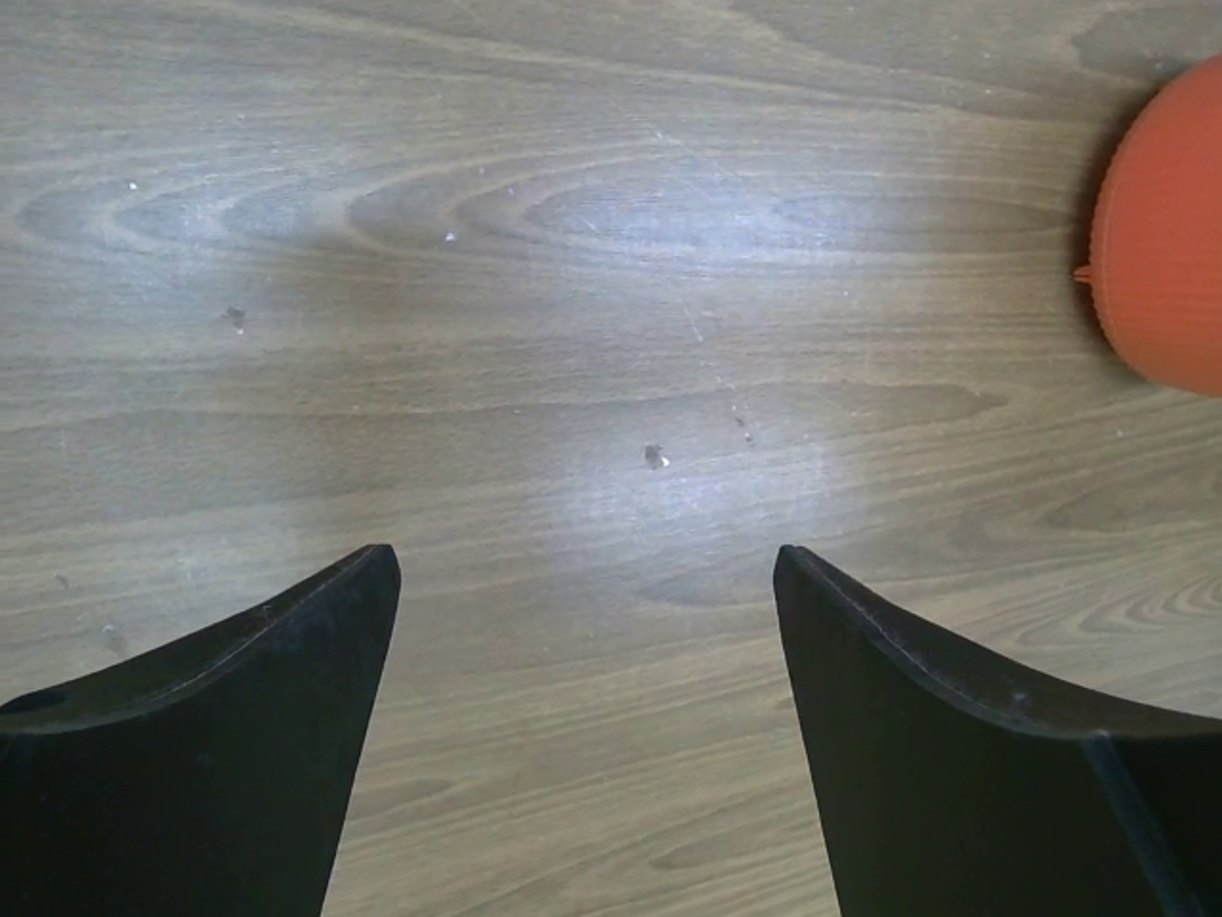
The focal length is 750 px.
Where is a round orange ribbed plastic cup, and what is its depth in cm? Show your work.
Position in the image: (1156, 234)
Edge pixels: (1150, 104), (1150, 377)
Span in pixels = 377 - 104 = 273 px
Actual span: about 11.1 cm
Depth = focal length * actual span / span in pixels = 750 * 11.1 / 273 = 30.5 cm
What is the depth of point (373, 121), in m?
0.229
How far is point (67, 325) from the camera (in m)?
0.215
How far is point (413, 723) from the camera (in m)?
0.283
